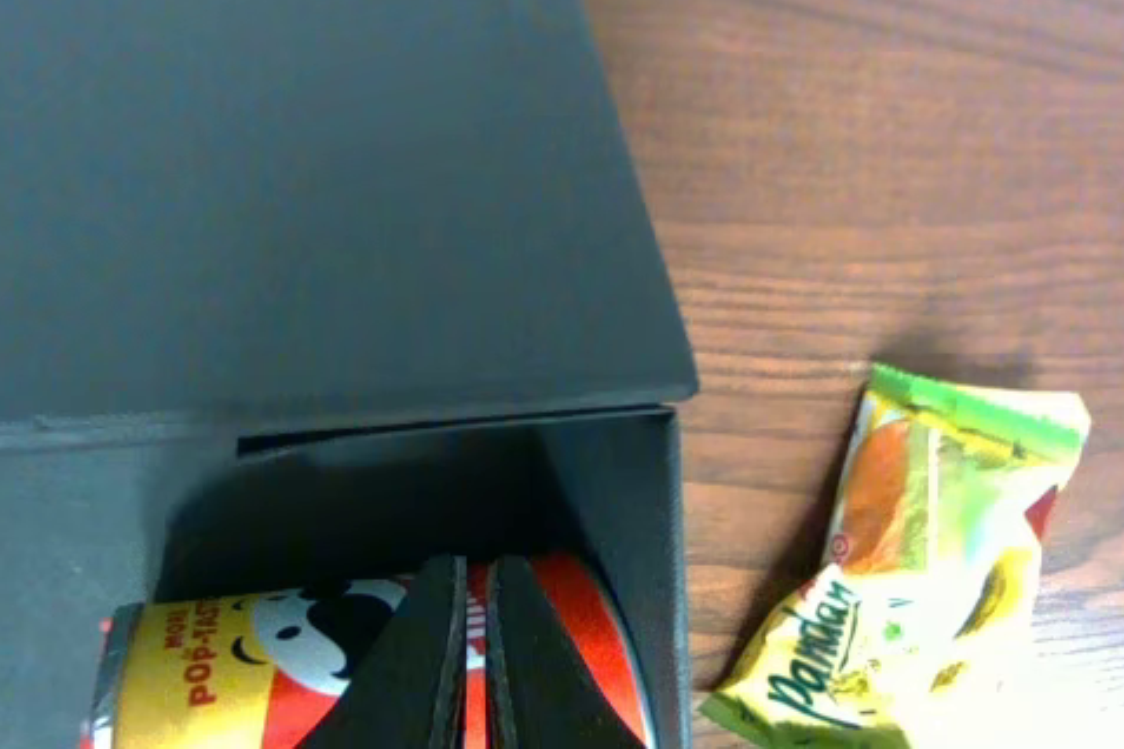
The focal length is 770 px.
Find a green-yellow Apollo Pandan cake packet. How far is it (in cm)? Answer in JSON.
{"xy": [882, 653], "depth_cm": 20.9}
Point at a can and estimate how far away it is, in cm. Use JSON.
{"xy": [227, 667], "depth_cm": 13.5}
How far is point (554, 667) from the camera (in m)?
0.065
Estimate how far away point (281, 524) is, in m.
0.196
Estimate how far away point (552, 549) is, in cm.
19.8
